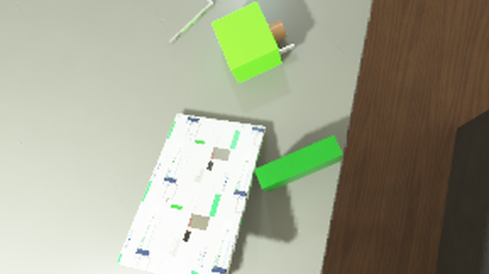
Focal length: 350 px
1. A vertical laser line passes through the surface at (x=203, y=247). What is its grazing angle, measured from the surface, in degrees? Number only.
71
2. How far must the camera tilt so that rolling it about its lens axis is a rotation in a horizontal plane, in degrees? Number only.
17
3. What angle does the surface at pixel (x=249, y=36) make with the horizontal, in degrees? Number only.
0
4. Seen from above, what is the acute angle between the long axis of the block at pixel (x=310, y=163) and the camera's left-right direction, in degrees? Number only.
22
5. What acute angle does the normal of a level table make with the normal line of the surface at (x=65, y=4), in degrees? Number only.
0
